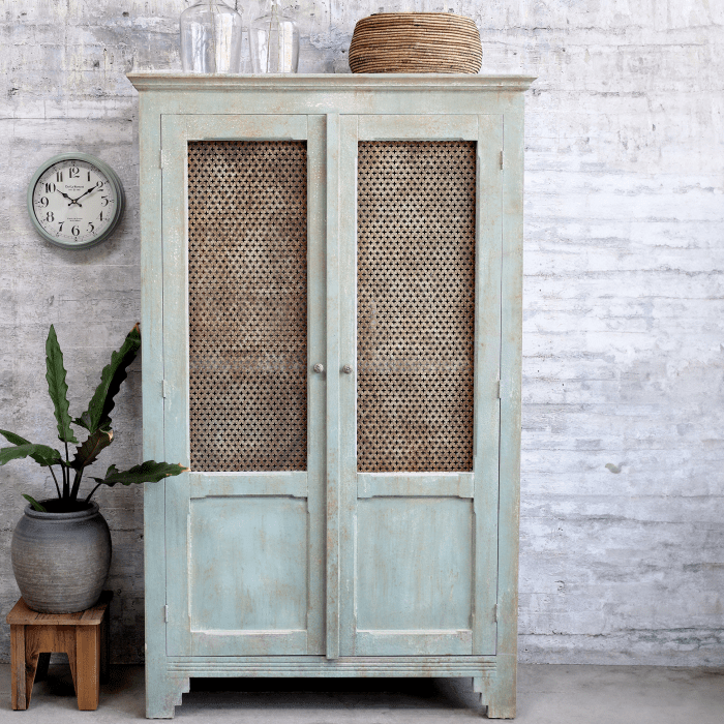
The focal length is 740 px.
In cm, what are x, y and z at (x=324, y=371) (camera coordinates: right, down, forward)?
(-13, 3, 263)

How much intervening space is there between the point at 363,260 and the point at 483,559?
115 centimetres

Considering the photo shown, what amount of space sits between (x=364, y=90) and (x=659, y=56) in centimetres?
144

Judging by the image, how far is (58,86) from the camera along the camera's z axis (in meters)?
3.11

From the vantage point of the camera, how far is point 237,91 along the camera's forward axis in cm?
256

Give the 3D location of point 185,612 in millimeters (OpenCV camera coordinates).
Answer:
(-634, 901, 2672)

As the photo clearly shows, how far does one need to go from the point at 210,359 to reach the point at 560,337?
4.98 ft

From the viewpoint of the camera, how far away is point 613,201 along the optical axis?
319 centimetres

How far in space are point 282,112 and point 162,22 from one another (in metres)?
0.96

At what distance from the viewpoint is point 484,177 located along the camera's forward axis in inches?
102

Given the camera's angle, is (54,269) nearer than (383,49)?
No

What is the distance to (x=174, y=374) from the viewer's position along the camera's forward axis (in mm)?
2619

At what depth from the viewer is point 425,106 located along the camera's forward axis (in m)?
2.57

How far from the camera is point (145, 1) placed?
3109 mm

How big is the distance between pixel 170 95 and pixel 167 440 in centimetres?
120

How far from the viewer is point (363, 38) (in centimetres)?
274

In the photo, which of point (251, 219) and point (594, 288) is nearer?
point (251, 219)

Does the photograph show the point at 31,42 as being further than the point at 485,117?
Yes

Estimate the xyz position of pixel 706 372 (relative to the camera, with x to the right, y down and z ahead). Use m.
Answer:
(1.50, 0.05, 3.24)

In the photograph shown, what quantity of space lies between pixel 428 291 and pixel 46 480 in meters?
1.86

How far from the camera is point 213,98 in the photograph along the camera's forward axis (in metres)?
2.56
